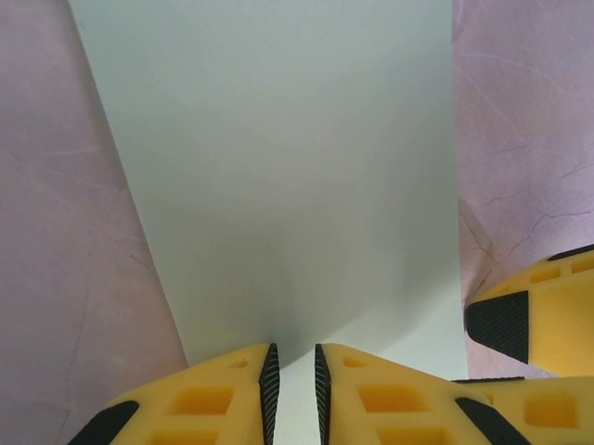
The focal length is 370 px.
Input: Can you tell how far the point at <334, 390> is from the camera? Tell me briefly.
Output: Depth: 6.5 cm.
Input: What distance separates the point at <203, 368> from the camera? Tell me briefly.
Output: Maybe 7.4 cm.
Input: depth of the point at <261, 86>
Tell me briefly.
Output: Approximately 7.8 cm.
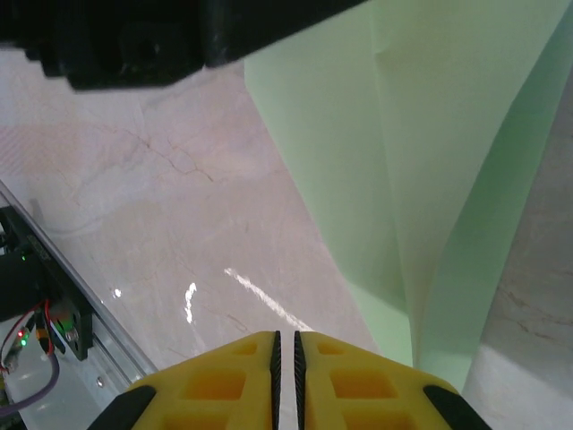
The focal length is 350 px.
Input: Can you tell how far the point at <512, 197> is from the camera? Tell me briefly.
Output: Depth: 8.4 cm.
Input: What distance separates the point at <546, 30> from the camera? Tell me briefly.
Output: Maybe 7.3 cm.
Input: depth of the point at <500, 139>
Tell me briefly.
Output: Approximately 8.3 cm.
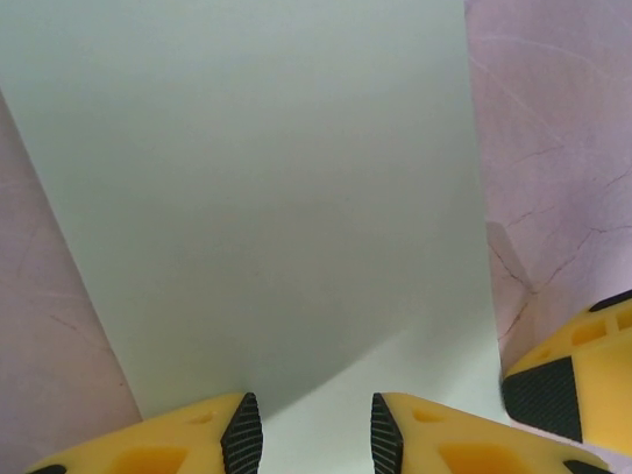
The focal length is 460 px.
Input: Can you tell how far the point at <399, 202> is from the camera? Tell me briefly.
Output: Depth: 10.6 cm.
Input: What distance separates the point at <598, 170> from the camera? Tell me briefly.
Output: Maybe 15.2 cm.
Input: depth of the point at <573, 326>
Tell me briefly.
Output: Approximately 14.1 cm.
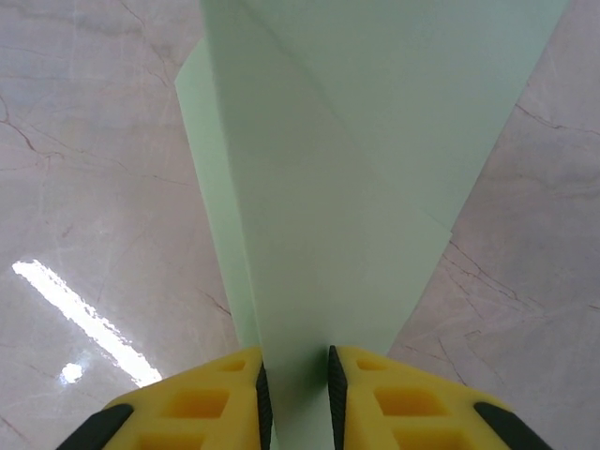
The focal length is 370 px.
Input: Can you tell how far the point at <550, 80> is from the camera? Tell me briefly.
Output: Depth: 11.6 cm.
Input: What distance separates the point at <141, 58> from the camera? Tell me briefly.
Output: Maybe 11.2 cm.
Input: depth of the point at <97, 248>
Tell me briefly.
Output: Approximately 10.6 cm.
